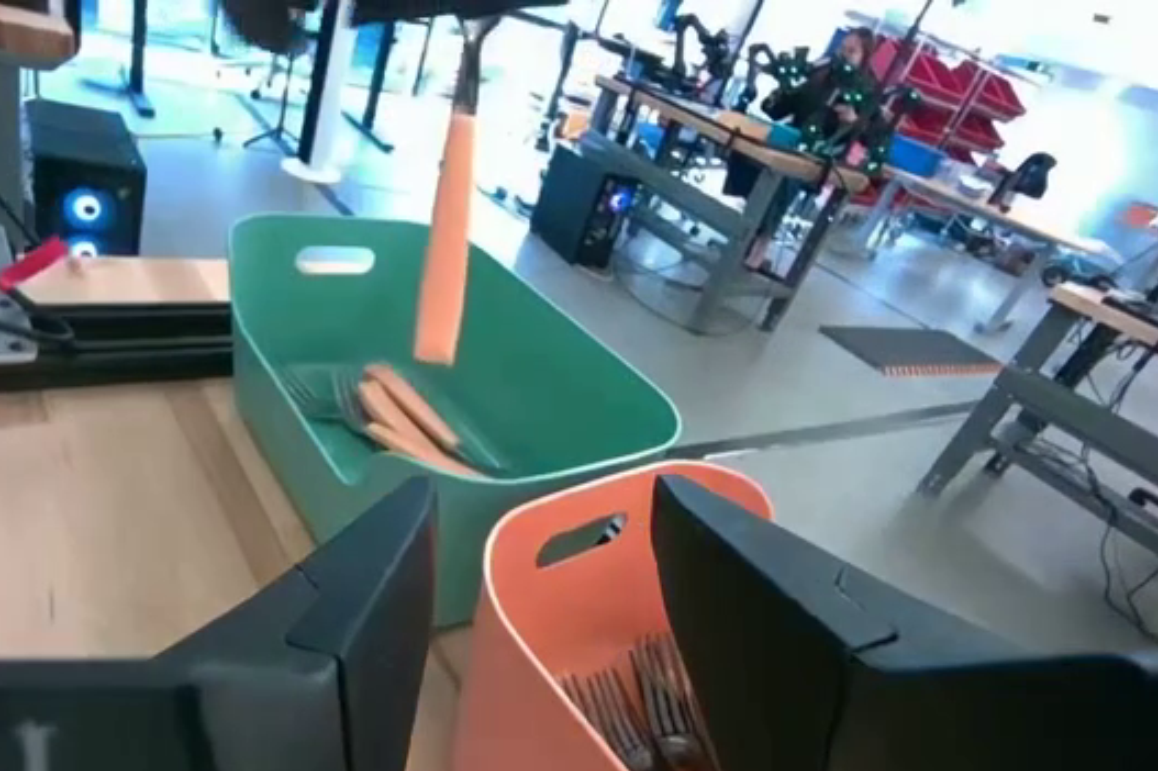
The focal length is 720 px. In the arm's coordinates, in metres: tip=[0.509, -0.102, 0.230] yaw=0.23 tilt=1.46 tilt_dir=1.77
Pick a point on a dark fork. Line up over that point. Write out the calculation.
Dark fork: at (598, 695)
Where the gripper would land: below the picture
Offset right in the picture ≈ 0.100 m
Offset up in the picture ≈ 0.158 m
Picture right, in the arm's axes = (cos(yaw), sin(yaw)) = (cos(0.23), sin(0.23)) = (0.974, 0.228)
Picture up, in the arm's axes = (-sin(yaw), cos(yaw)) = (-0.228, 0.974)
Move = offset right · picture right + offset up · picture up = 0.100 · (0.974, 0.228) + 0.158 · (-0.228, 0.974) = (0.061, 0.177) m
Goal = tip + move = (0.509, -0.102) + (0.061, 0.177) = (0.570, 0.075) m
Distance to move = √(0.061² + 0.177²) = 0.187 m
Lined up already (within 0.02 m)? 0.187 ≥ 0.02, so no
